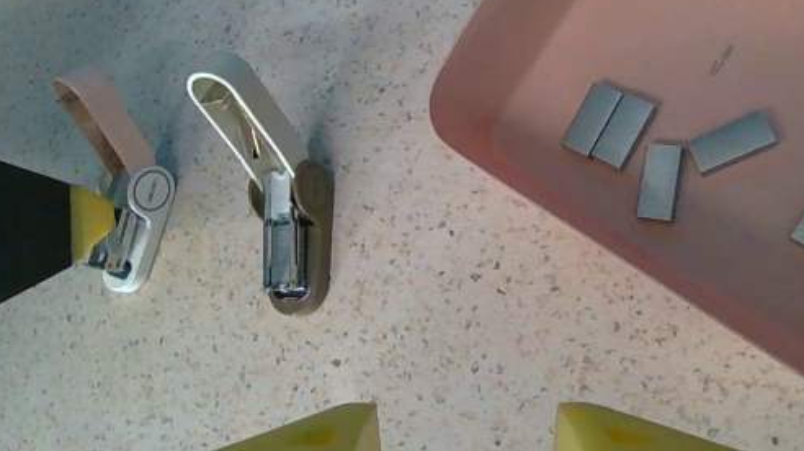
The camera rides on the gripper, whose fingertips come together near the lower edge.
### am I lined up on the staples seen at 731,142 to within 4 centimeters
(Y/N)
N

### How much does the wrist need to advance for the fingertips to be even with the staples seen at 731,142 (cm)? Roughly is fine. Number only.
13

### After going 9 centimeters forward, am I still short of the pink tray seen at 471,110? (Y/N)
Y

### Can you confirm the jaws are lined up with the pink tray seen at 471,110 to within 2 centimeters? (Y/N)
Y

